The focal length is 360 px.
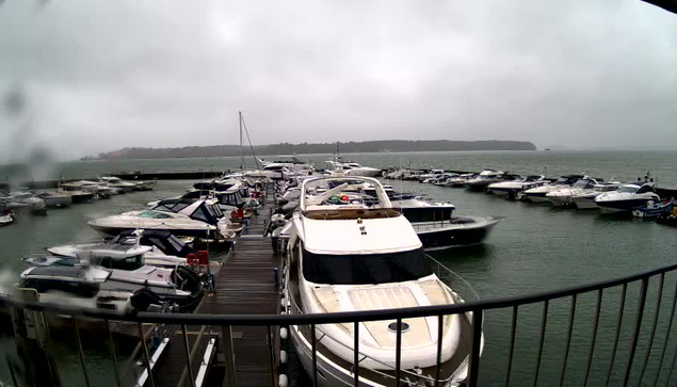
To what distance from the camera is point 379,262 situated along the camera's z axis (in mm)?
7398

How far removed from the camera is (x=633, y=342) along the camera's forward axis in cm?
275

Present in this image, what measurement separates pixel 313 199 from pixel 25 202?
13.2 m

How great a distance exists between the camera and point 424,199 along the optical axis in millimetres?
22922

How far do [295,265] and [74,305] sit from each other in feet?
26.9

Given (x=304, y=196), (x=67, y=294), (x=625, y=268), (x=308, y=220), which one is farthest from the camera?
(x=625, y=268)

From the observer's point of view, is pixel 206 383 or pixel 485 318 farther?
pixel 485 318

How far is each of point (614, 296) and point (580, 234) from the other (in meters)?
12.0

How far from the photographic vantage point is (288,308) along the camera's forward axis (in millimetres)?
7805

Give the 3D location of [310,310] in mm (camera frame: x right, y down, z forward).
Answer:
(-506, 2139, 6500)

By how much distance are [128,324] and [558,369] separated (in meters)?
11.4

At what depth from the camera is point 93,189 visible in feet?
14.2

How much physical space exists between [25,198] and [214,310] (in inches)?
309

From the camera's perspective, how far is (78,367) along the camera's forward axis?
7465 mm

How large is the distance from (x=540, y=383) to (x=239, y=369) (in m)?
6.99

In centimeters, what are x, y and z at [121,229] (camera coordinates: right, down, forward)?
(-1062, 177, 1741)

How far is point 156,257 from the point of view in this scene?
44.6 feet

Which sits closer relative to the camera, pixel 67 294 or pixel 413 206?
pixel 67 294

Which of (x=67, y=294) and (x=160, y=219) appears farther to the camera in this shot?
(x=160, y=219)

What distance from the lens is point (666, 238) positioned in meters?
21.7

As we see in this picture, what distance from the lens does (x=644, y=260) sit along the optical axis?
58.5 ft

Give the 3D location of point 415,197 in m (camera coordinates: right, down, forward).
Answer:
(5.17, 0.29, 23.98)

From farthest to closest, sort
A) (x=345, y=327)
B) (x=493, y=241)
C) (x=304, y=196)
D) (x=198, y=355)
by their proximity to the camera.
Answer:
(x=493, y=241), (x=304, y=196), (x=198, y=355), (x=345, y=327)
